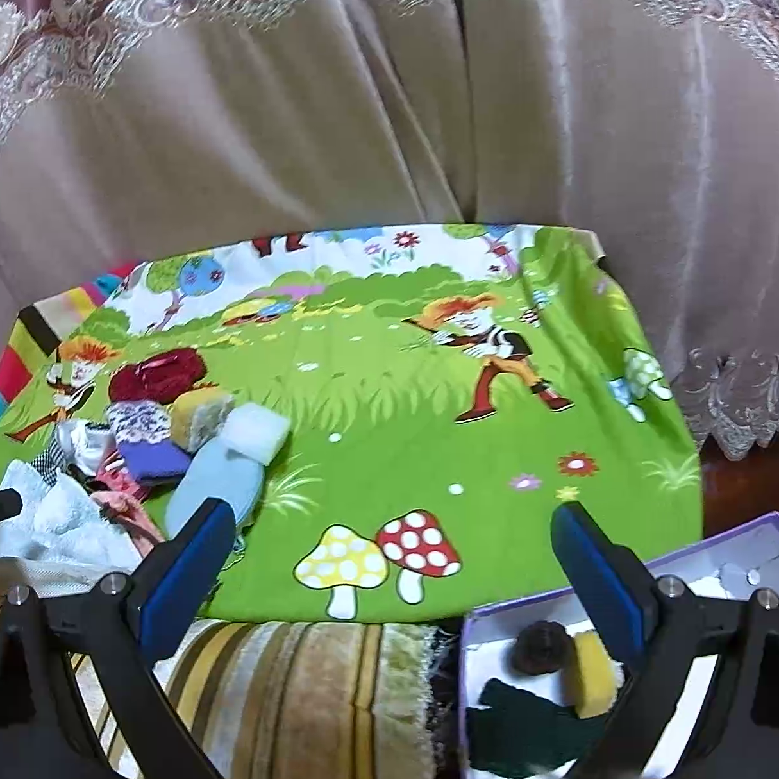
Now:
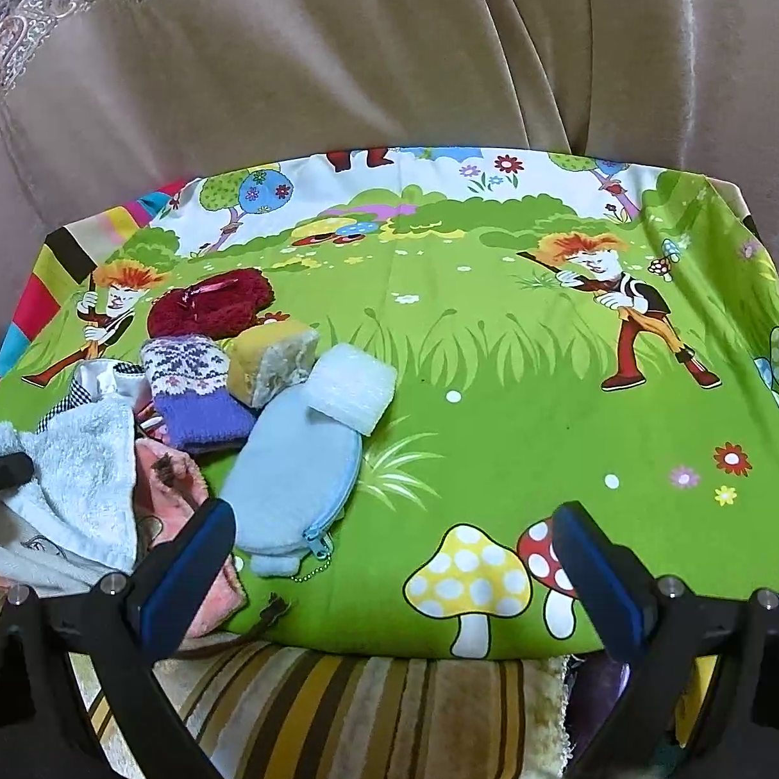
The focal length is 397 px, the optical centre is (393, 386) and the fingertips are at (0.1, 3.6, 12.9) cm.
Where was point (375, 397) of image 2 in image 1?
[272, 438]
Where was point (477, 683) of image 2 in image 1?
[341, 632]
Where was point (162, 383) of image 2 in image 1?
[124, 434]
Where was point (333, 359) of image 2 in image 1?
[241, 413]
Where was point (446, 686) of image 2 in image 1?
[316, 633]
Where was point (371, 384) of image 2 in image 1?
[270, 429]
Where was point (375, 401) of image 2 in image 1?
[272, 441]
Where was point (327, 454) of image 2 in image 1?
[239, 480]
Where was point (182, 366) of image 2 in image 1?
[138, 422]
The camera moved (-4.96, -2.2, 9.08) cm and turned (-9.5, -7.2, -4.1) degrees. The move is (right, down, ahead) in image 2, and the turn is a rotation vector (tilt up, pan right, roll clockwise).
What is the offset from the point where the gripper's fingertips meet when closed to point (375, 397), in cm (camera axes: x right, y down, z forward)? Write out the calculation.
Same point in image 1: (272, 438)
Lens distortion: too large to triangulate
Depth: about 22.0 cm
Right of the camera = (x - centre x) * depth / focal length = (375 - 393) * 22.0 / 397 = -1.0 cm
Down from the camera = (y - centre y) * depth / focal length = (397 - 386) * 22.0 / 397 = 0.6 cm
From the fingertips = (right, down, depth) - fingertips = (-1.0, 0.6, 22.0) - (0.1, 3.6, 12.9) = (-1.1, -3.0, 9.1) cm
Is that point where the fingertips would close? no
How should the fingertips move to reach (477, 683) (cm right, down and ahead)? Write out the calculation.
Same point in image 1: (341, 632)
Lens distortion: too large to triangulate
Depth: about 13.8 cm
Right of the camera: about 3.8 cm
Down from the camera: about 13.4 cm
From the fingertips = (right, down, depth) - fingertips = (3.8, 13.4, 13.8) - (0.1, 3.6, 12.9) = (3.7, 9.8, 0.9) cm
Is that point where the fingertips would close? no
